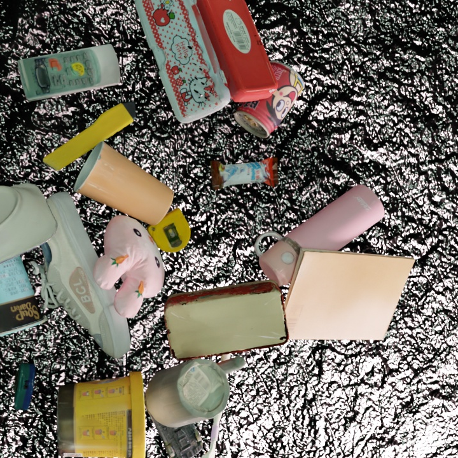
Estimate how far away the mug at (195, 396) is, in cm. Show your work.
Edges: (146, 390), (244, 365)
Real span ≈ 14.2 cm
Span in pixels = sqrt((244 - 146)^2 + (390 - 365)^2) = 101 px
Focal length ≈ 580 px
Distance = focal length * real span / span in pixels = 580 * 14.2 / 101 = 81.5 cm
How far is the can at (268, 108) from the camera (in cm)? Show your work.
Edges: (293, 69), (247, 131)
Real span ≈ 11.3 cm
Span in pixels = sqrt((293 - 247)^2 + (131 - 69)^2) = 77 px
Distance = focal length * real span / span in pixels = 580 * 11.3 / 77 = 85.1 cm
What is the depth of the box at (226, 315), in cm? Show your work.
Edges: (166, 329), (283, 310)
Real span ≈ 16.8 cm
Span in pixels = sqrt((283 - 166)^2 + (329 - 310)^2) = 119 px
Distance = focal length * real span / span in pixels = 580 * 16.8 / 119 = 81.9 cm
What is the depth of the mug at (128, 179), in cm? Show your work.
Edges: (84, 163), (170, 207)
Real span ≈ 13.3 cm
Span in pixels = sqrt((170 - 84)^2 + (207 - 163)^2) = 97 px
Distance = focal length * real span / span in pixels = 580 * 13.3 / 97 = 79.5 cm
